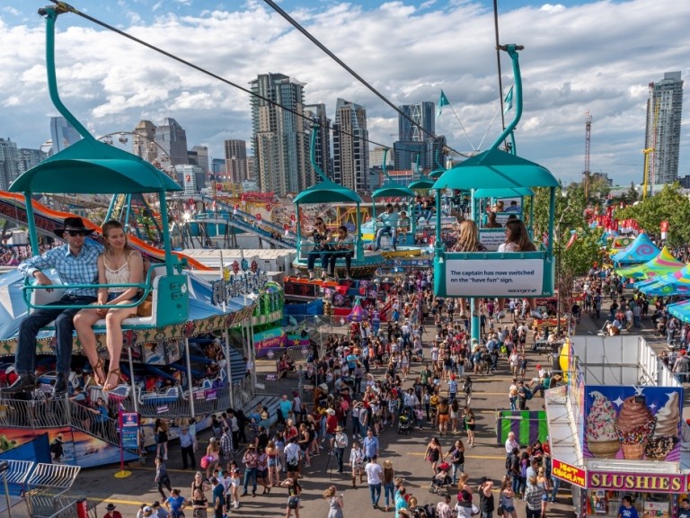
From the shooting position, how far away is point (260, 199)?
74.3 m

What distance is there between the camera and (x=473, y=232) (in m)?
11.5

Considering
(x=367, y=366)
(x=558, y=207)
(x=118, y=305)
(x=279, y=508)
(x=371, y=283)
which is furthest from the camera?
(x=558, y=207)

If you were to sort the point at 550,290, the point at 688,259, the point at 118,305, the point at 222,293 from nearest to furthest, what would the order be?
the point at 118,305 < the point at 550,290 < the point at 222,293 < the point at 688,259

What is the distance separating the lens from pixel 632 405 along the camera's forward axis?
35.2 ft

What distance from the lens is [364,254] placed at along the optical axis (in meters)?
23.1

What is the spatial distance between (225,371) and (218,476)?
5095 mm

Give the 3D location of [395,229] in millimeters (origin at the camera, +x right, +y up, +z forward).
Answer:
(2733, 1568, 30243)

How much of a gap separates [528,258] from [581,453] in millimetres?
4156

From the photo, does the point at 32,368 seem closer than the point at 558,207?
Yes

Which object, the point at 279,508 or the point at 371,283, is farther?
the point at 371,283

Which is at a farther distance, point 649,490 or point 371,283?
point 371,283

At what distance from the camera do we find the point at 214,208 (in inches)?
1775

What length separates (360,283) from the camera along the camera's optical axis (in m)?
27.4

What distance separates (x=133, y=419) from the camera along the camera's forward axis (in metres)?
14.7

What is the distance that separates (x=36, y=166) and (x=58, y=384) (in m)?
2.11

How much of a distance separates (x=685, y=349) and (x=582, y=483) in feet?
47.6

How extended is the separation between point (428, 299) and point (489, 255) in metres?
22.9

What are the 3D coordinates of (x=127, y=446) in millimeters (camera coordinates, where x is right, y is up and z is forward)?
(-5772, -4965, 14897)

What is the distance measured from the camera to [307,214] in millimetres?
72986

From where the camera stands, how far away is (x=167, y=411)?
51.1 ft

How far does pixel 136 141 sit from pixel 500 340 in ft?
89.3

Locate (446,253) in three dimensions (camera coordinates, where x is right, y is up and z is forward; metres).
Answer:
(1.92, 0.11, 10.70)
